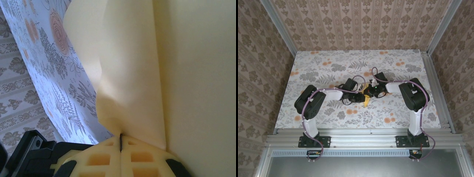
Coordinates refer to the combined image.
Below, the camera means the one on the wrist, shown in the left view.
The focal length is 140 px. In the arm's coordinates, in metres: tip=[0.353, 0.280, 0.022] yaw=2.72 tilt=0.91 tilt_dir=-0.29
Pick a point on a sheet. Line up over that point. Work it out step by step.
Sheet: at (129, 74)
Going straight down, the gripper lands at: (132, 135)
Offset right in the image ≈ 0.001 m
Offset up in the image ≈ 0.047 m
Image right, in the arm's axes = (cos(yaw), sin(yaw)) = (cos(2.72), sin(2.72)) = (-0.912, 0.409)
Image up, in the arm's axes = (-sin(yaw), cos(yaw)) = (-0.409, -0.912)
Move = offset right × image right + offset up × image up = 0.001 × (-0.912, 0.409) + 0.047 × (-0.409, -0.912) = (-0.020, -0.042) m
Target = tip + move = (0.353, 0.280) + (-0.020, -0.042) = (0.333, 0.238) m
Length of the move = √((-0.020)² + (-0.042)²) = 0.047 m
Already lined up (within 0.02 m)? 0.047 ≥ 0.02, so no
